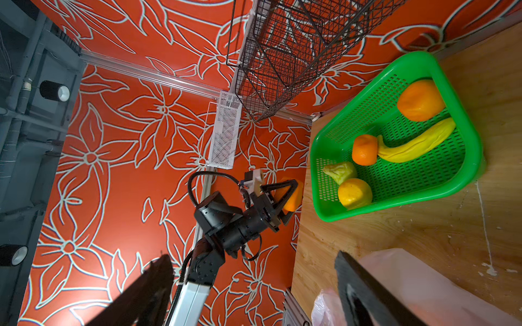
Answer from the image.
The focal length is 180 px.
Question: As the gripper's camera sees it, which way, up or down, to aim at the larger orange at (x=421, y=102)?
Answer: Nudge it up.

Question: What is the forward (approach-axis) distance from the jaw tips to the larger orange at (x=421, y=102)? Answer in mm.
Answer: Roughly 292 mm ahead of the tips.

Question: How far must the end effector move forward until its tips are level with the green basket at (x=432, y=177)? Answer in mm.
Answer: Roughly 234 mm ahead of the tips.

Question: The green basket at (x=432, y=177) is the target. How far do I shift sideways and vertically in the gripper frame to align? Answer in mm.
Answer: It's 348 mm to the right and 103 mm down in the gripper's frame.

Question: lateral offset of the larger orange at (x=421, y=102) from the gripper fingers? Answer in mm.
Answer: 324 mm to the right, roughly.

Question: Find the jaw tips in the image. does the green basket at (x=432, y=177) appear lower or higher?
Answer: In the image, the green basket at (x=432, y=177) appears higher than the jaw tips.

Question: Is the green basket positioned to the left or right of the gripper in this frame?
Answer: It's right for the green basket.

